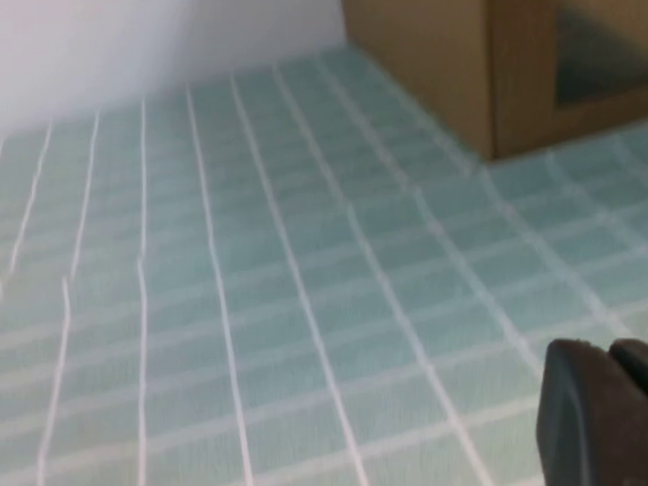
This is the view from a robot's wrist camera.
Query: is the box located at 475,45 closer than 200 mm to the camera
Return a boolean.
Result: False
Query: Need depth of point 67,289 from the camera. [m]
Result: About 0.473 m
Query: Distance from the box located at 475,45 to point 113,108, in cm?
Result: About 44.3 cm
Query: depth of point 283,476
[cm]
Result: About 30.8 cm
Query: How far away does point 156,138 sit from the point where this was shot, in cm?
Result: About 66.8 cm
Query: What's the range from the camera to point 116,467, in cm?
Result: About 33.2 cm
